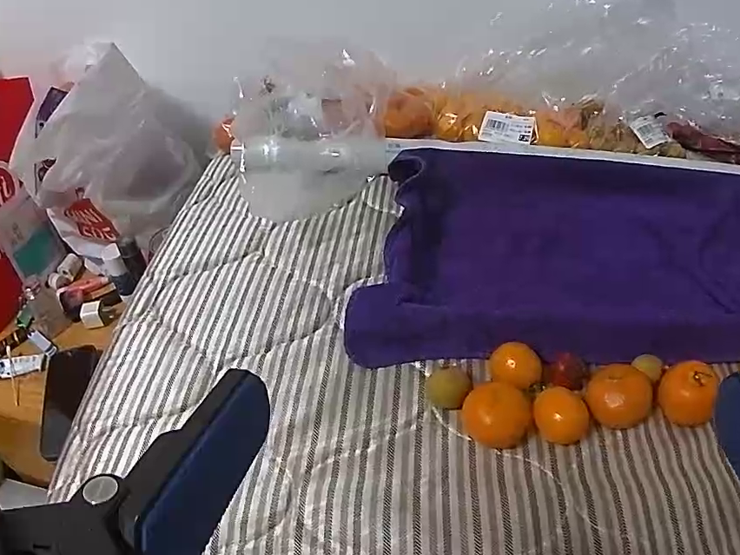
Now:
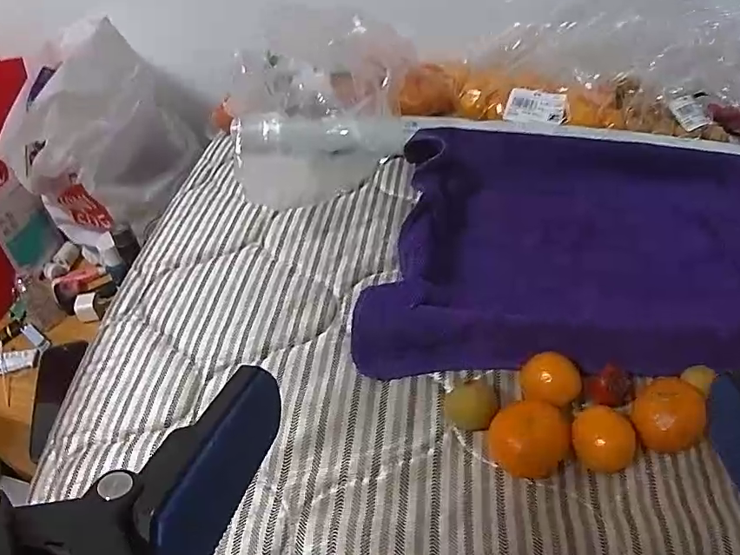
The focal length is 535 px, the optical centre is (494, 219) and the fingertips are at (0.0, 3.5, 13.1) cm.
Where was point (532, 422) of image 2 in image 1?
[499, 401]
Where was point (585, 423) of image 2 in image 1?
[545, 401]
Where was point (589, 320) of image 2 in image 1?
[553, 315]
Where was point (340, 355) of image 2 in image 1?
[335, 347]
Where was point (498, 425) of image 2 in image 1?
[470, 403]
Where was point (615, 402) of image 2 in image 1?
[572, 385]
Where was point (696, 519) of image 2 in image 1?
[643, 484]
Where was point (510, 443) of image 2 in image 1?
[480, 418]
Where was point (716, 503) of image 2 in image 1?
[661, 470]
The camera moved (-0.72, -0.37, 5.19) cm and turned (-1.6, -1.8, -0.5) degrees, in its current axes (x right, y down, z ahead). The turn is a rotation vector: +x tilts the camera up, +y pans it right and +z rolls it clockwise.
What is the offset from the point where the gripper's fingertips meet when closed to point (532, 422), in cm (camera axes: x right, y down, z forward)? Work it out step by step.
In image 1: (499, 401)
Lens distortion: too large to triangulate
Estimated depth ≈ 24.4 cm
Right of the camera ≈ 1.9 cm
Down from the camera ≈ 9.8 cm
Offset = (right, down, depth) - fingertips = (1.9, 9.8, 24.4) - (0.0, 3.5, 13.1) = (1.9, 6.3, 11.3) cm
Would the fingertips close on that exact spot? no
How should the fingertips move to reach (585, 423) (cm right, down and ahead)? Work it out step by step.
In image 1: (545, 401)
Lens distortion: too large to triangulate
Estimated depth ≈ 25.0 cm
Right of the camera ≈ 4.6 cm
Down from the camera ≈ 10.1 cm
Offset = (right, down, depth) - fingertips = (4.6, 10.1, 25.0) - (0.0, 3.5, 13.1) = (4.6, 6.6, 11.9) cm
Would the fingertips close on that exact spot? no
